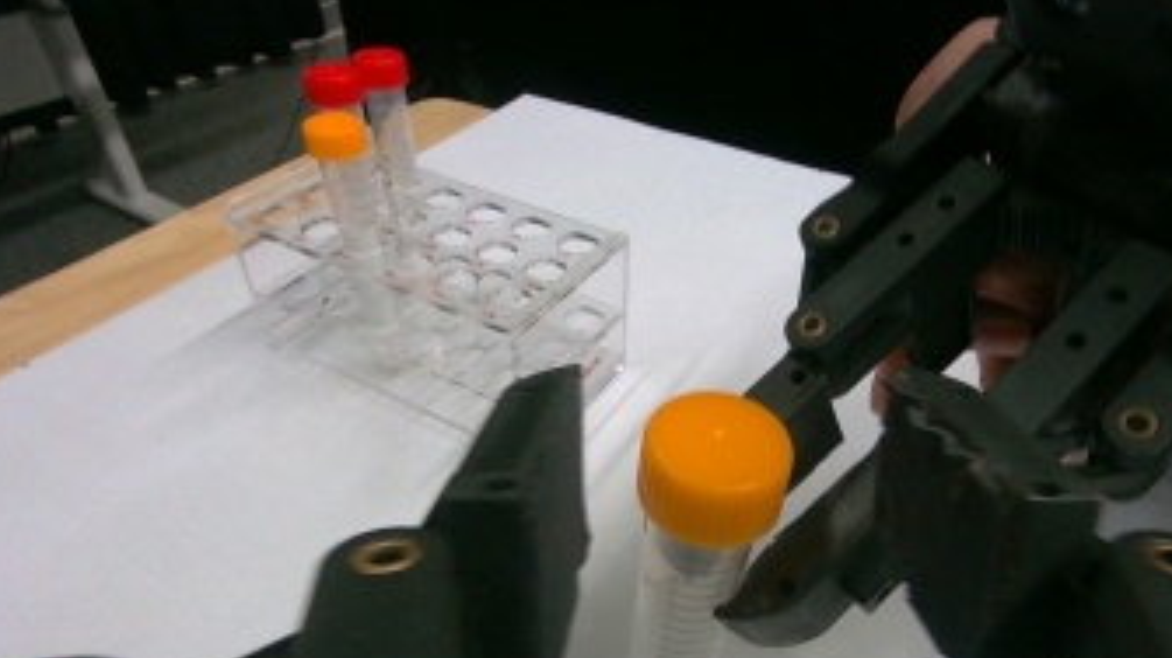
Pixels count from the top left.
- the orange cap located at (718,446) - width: 0.8in
